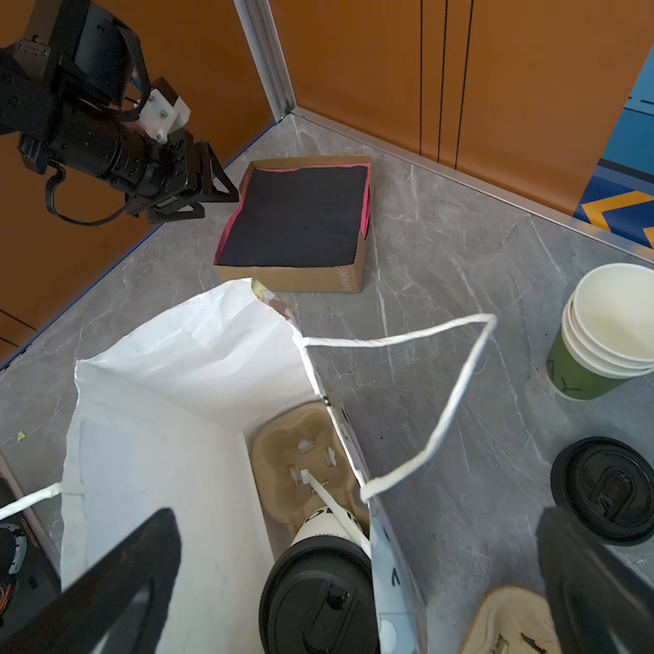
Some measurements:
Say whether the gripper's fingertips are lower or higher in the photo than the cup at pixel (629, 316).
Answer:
lower
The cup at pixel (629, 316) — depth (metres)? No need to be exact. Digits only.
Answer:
0.31
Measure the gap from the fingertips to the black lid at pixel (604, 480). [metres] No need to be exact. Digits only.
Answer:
0.35
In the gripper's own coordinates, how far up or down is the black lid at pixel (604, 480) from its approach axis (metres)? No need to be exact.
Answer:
0.19 down
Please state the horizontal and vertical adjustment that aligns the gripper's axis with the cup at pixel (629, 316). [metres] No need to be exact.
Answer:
0.23 to the right, 0.05 down
